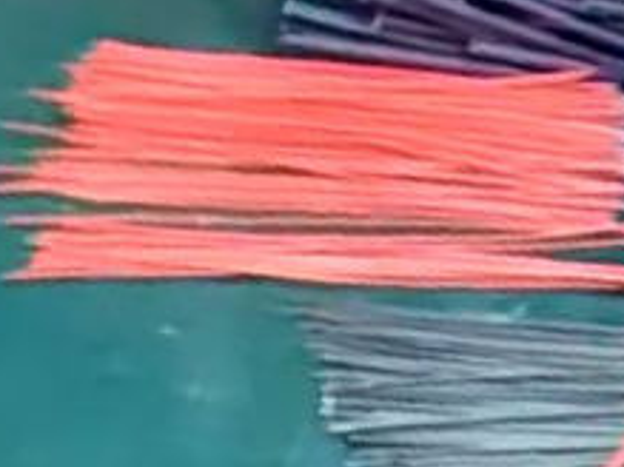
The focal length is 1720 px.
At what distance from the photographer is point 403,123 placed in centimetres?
55.3

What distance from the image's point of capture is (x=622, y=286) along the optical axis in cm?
47.7

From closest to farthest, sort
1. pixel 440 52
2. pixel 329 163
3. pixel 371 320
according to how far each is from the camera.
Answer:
pixel 371 320 → pixel 329 163 → pixel 440 52

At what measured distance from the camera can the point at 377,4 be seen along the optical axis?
1.991 ft

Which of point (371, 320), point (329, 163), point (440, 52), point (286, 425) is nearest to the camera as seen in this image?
point (286, 425)

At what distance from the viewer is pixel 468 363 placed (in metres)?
0.44

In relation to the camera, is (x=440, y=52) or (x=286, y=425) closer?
(x=286, y=425)

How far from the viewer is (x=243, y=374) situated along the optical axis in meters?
0.43

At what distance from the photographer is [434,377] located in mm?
436

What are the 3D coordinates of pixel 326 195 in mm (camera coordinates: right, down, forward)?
(4, -12, 520)

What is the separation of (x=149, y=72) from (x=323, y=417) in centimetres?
19.2

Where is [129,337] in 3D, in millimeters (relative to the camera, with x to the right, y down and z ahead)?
(-47, 27, 447)

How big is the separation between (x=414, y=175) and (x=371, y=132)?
26mm

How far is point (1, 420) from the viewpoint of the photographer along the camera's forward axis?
41.2cm

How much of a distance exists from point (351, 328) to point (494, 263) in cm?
5.9

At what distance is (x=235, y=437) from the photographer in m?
0.41

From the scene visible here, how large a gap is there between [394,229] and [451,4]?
0.420ft

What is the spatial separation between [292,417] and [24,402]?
0.215 ft

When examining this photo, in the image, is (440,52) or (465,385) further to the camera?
(440,52)

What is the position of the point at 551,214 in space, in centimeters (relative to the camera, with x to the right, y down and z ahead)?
(7.1, -0.6, 51.2)

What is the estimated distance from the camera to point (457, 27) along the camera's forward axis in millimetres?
599

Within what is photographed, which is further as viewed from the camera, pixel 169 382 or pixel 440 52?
pixel 440 52

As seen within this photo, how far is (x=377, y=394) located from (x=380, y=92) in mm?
165
